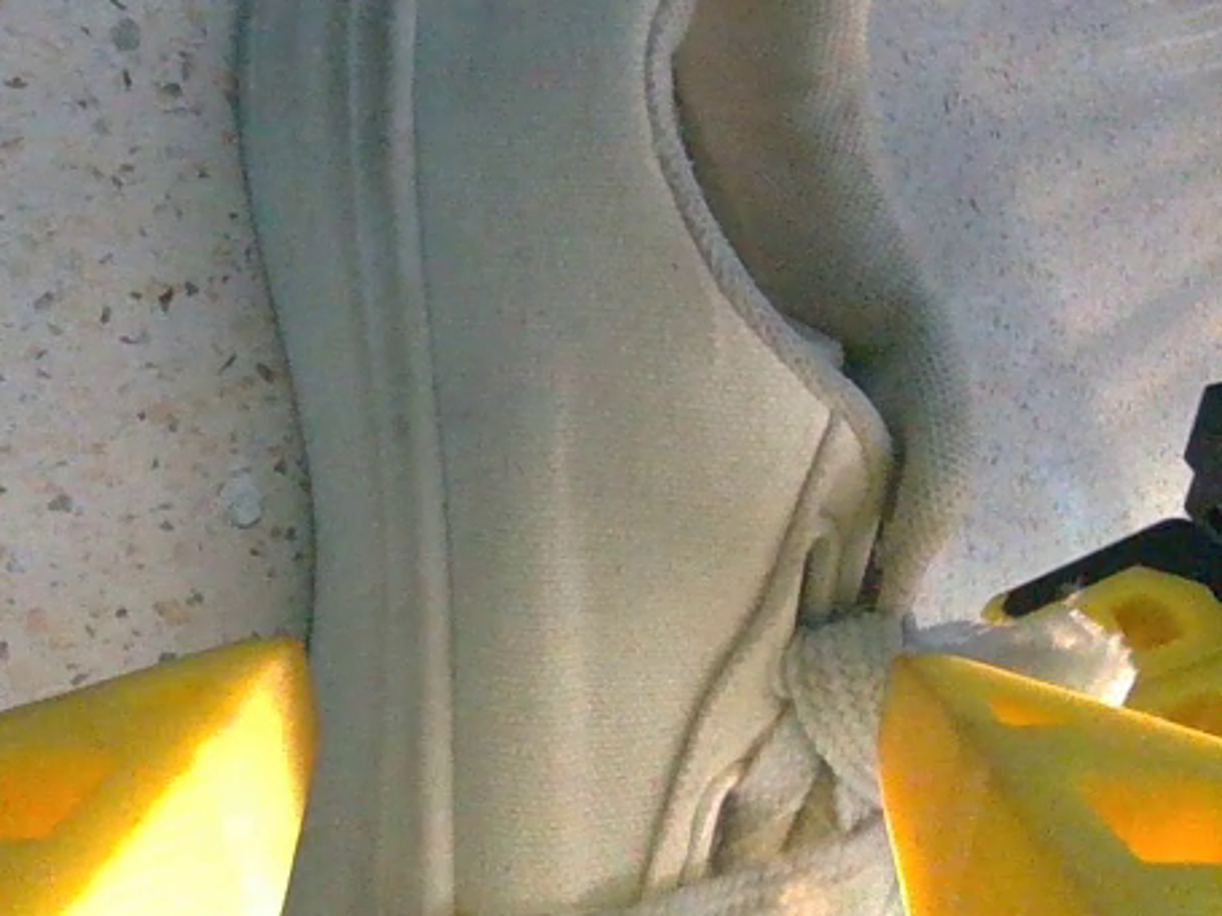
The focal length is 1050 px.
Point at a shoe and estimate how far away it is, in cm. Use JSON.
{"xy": [578, 243], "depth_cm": 12.4}
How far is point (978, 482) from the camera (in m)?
0.314
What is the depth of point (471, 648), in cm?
12.9
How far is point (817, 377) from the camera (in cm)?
12.5
